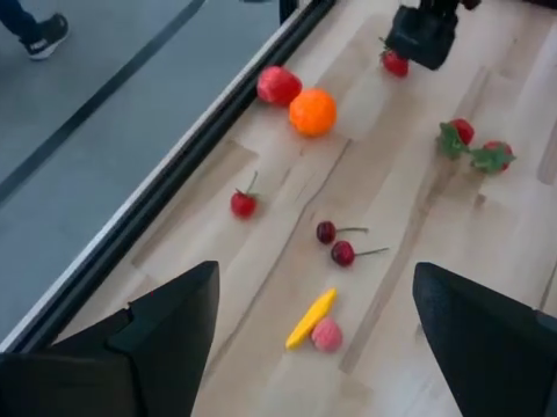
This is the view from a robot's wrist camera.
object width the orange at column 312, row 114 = 5 centimeters
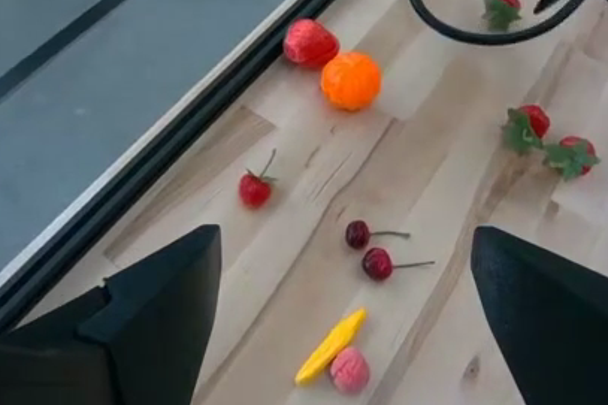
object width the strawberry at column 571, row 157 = 4 centimeters
